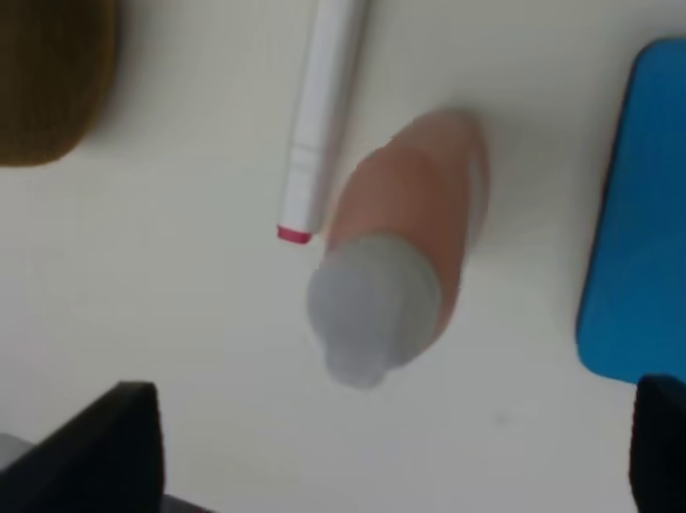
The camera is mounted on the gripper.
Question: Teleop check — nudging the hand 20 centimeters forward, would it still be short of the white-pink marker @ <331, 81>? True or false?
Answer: False

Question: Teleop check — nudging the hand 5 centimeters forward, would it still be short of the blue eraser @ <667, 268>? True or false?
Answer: True

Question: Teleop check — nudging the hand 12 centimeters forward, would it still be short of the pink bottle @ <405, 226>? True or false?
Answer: False

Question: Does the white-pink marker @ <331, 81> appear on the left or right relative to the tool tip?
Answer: To reach the white-pink marker @ <331, 81>, the hand has to go left.

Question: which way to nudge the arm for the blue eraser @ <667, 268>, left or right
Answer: Relative to the end effector, the blue eraser @ <667, 268> falls on the right.

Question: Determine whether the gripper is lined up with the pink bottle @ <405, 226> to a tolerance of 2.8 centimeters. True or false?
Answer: True

